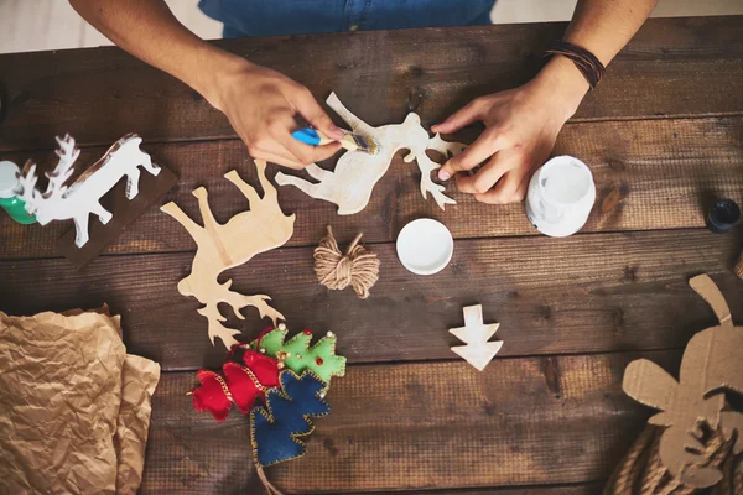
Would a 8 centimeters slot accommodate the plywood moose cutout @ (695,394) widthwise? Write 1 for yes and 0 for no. 0
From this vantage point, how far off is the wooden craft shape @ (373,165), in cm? 86.7
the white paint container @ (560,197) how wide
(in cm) 6.5
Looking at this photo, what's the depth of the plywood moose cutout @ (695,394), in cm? 77.6
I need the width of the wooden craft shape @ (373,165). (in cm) 12.6
